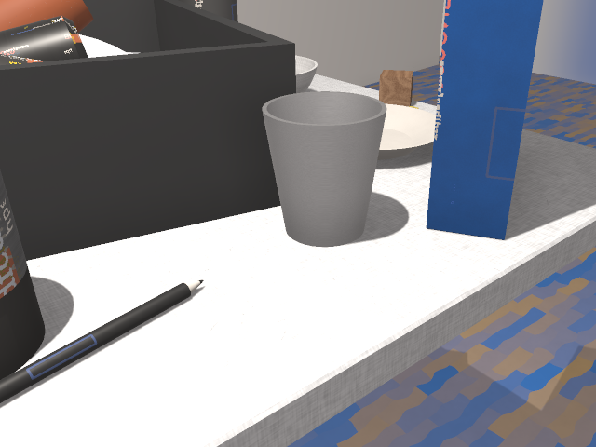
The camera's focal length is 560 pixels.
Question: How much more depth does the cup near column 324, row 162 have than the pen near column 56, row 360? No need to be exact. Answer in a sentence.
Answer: The depth of the cup near column 324, row 162 minus the depth of the pen near column 56, row 360 comes out to 7 centimeters.

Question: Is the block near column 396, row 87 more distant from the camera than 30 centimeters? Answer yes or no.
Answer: Yes

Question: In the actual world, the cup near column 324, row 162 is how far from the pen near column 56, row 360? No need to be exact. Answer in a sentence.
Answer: Measured point to point, the cup near column 324, row 162 and the pen near column 56, row 360 are 18 centimeters apart.

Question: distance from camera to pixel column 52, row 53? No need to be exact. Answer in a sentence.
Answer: The distance from the camera to pixel column 52, row 53 is 43 centimeters.

